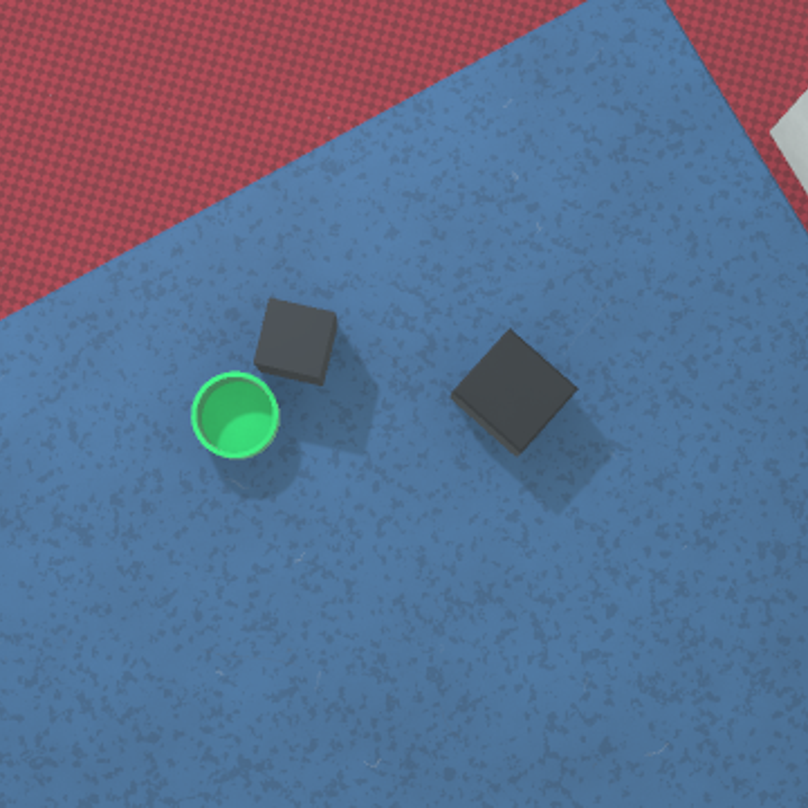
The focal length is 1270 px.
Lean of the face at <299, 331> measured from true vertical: 90°
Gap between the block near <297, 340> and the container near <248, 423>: 0.4 cm
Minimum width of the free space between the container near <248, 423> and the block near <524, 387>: 8.1 cm
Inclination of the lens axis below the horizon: 83°
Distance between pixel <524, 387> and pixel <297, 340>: 10.6 cm
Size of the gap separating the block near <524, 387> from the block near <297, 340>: 6.0 cm
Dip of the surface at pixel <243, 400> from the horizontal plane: 0°
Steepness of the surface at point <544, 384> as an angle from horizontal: 0°
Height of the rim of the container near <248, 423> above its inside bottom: 1.5 cm
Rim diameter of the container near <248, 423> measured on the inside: 3.6 cm
